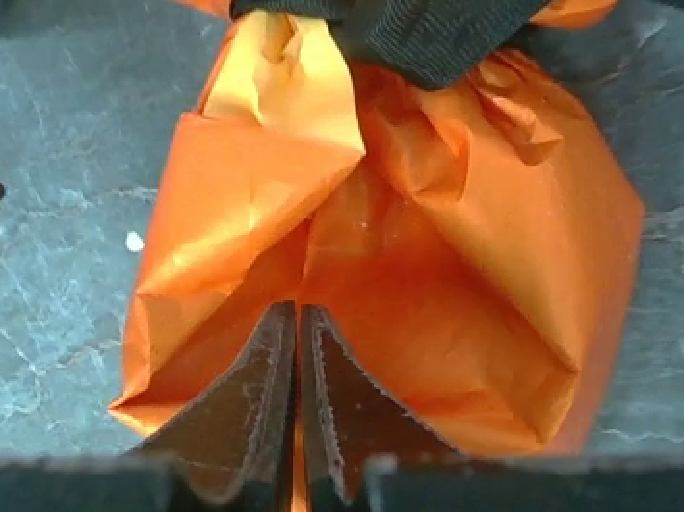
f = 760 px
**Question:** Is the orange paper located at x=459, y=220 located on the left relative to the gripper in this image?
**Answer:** nope

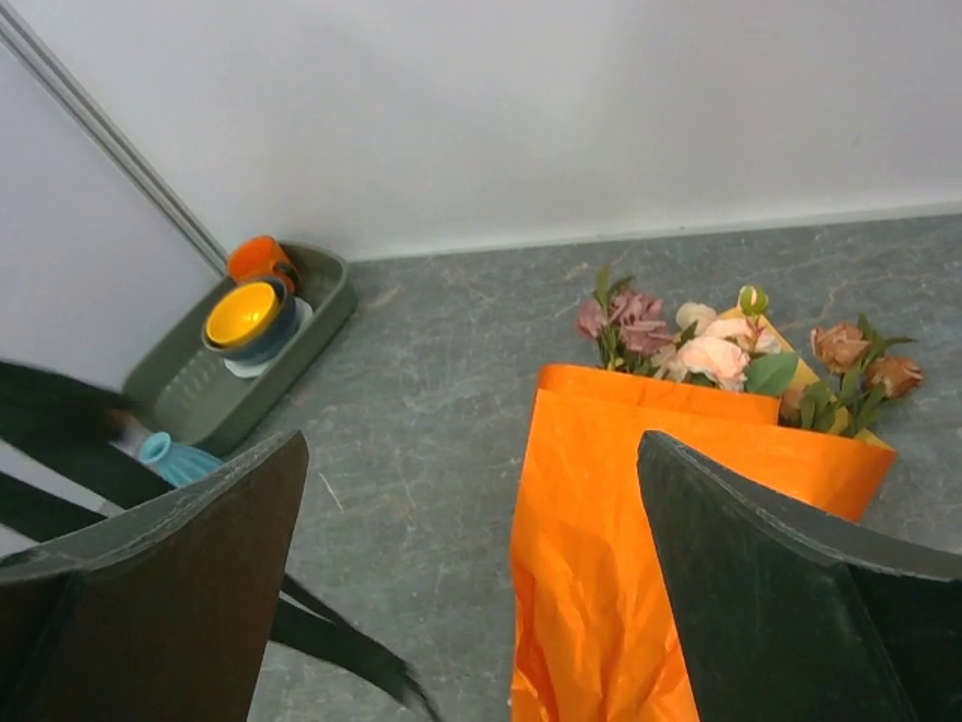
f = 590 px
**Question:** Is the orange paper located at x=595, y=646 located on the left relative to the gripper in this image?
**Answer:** nope

